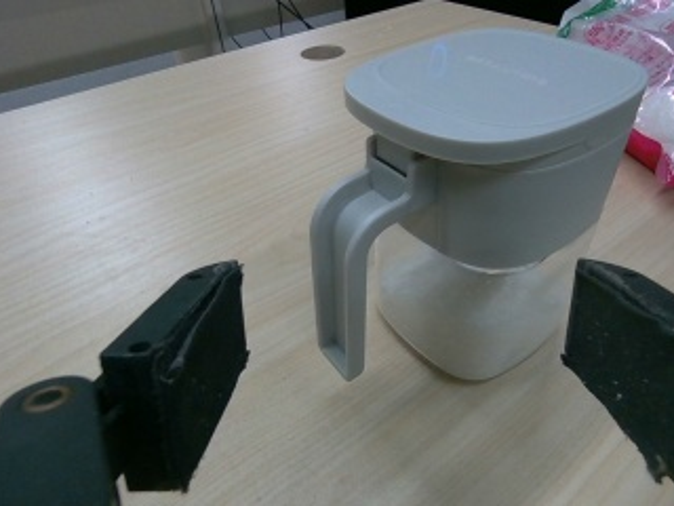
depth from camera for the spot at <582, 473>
15.3 centimeters
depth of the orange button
no orange button visible
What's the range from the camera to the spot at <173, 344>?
7.2 centimeters
